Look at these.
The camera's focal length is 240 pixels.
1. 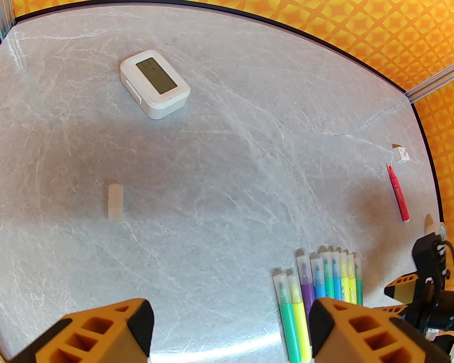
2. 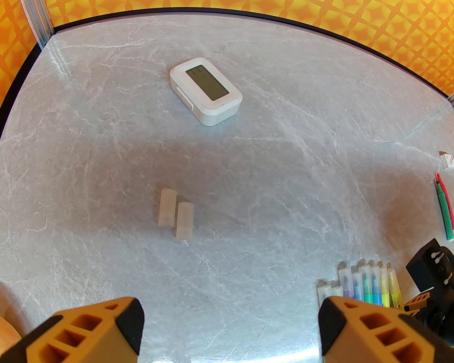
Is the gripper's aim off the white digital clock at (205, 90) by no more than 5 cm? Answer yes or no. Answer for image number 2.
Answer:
No.
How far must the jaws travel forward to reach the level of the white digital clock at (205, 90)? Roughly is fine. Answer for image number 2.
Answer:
21 cm.
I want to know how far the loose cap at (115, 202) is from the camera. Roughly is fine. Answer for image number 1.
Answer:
22 cm.
